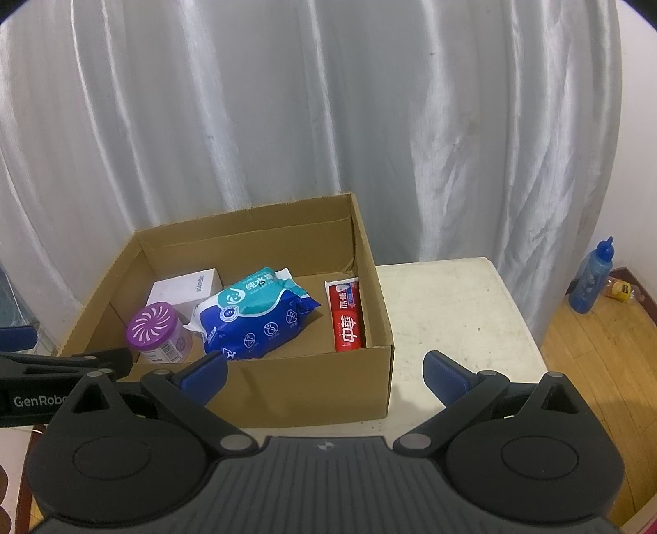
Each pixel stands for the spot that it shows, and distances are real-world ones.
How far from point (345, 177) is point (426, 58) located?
0.759 ft

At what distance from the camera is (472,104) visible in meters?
0.399

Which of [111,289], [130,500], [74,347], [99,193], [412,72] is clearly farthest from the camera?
[99,193]

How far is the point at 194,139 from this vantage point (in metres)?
0.372

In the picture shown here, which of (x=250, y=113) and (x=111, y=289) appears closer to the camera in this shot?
(x=111, y=289)

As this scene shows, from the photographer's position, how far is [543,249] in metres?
0.563

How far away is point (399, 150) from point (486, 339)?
0.309 metres

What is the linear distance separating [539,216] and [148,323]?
2.364 feet

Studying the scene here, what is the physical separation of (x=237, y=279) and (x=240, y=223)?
0.078m

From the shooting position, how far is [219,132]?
0.370m

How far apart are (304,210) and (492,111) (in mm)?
395

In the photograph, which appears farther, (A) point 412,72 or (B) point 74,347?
(A) point 412,72

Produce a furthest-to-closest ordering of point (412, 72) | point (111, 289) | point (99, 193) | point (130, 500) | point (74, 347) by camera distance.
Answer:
point (99, 193), point (412, 72), point (111, 289), point (74, 347), point (130, 500)

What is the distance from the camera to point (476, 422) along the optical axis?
2.49 inches

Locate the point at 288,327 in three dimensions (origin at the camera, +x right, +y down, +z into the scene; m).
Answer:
(-0.034, 0.047, 0.300)

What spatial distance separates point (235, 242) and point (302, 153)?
0.166 m

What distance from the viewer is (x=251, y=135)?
0.382 m

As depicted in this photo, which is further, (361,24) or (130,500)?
(361,24)

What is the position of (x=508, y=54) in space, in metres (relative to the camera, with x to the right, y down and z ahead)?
(0.327, -0.398, 0.352)

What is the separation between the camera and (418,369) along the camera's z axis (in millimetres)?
261

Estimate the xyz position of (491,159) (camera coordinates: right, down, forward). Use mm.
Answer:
(311, -223, 472)

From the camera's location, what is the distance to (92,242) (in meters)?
0.489

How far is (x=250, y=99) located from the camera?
35.4 cm
